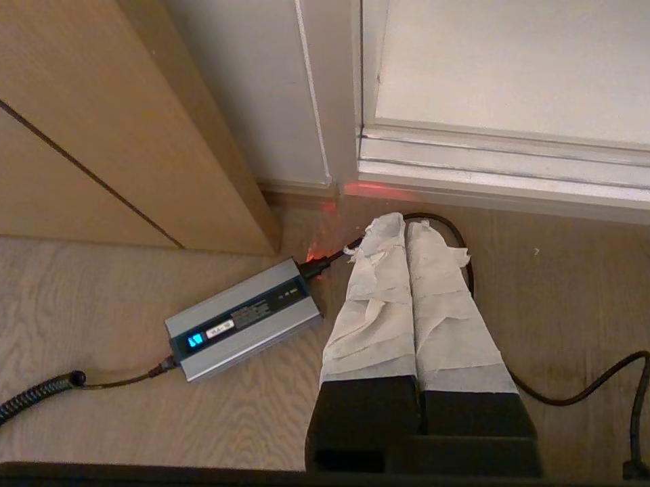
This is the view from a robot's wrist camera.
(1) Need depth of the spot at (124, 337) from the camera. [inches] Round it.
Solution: Approx. 30 in
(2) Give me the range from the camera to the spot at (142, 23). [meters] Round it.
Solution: Approx. 0.31 m
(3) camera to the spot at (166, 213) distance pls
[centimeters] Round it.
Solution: Approx. 62 cm
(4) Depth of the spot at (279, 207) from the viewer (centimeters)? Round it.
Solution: Approx. 81 cm
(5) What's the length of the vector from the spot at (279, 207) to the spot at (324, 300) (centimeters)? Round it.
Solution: Approx. 19 cm
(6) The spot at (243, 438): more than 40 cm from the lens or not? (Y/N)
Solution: Y
